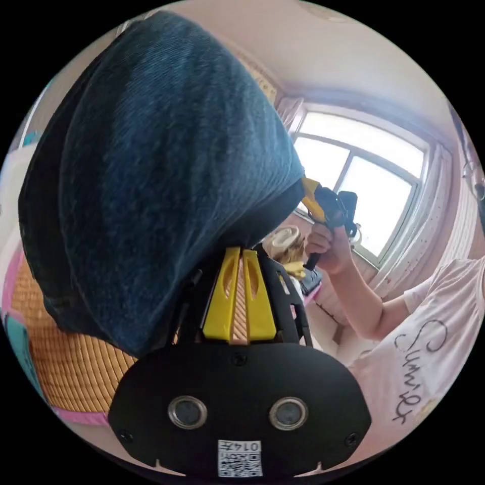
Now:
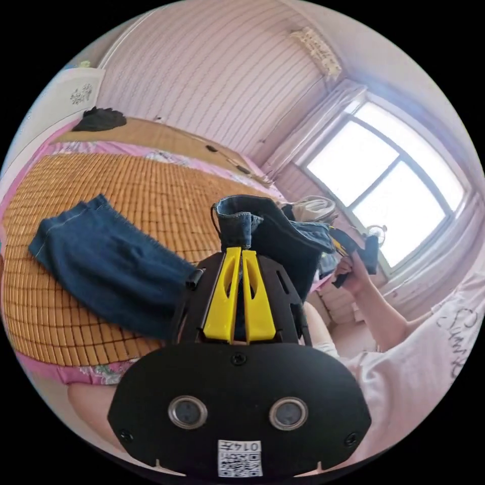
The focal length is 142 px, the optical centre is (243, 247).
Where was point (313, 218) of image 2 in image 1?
[280, 251]
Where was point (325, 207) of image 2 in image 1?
[290, 235]
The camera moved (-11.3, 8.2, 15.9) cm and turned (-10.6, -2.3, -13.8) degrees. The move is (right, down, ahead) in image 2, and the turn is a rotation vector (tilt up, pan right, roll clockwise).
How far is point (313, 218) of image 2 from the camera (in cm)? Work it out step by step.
Match in image 1: (280, 251)
Lens distortion: too large to triangulate
Estimated depth ≈ 73.8 cm
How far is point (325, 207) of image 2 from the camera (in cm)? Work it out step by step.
Match in image 1: (290, 235)
Lens distortion: too large to triangulate
Estimated depth ≈ 81.2 cm
